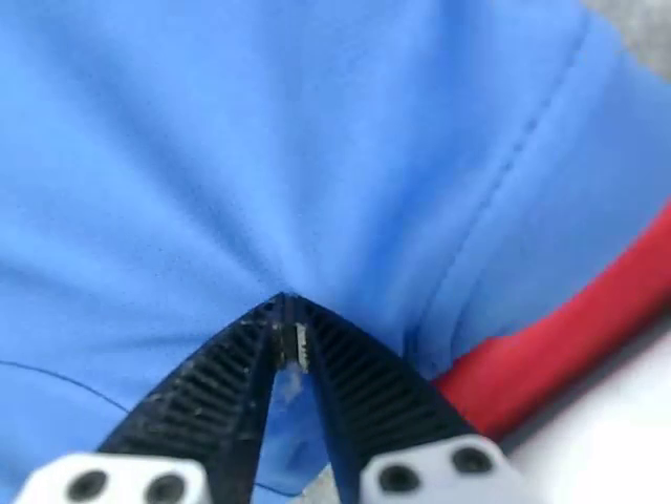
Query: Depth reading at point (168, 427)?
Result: Around 8.6 cm
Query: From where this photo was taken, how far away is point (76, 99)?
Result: Around 10.4 cm
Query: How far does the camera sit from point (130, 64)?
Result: Around 10.2 cm
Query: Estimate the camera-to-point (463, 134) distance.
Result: Around 10.4 cm
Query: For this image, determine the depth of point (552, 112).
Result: Around 9.9 cm
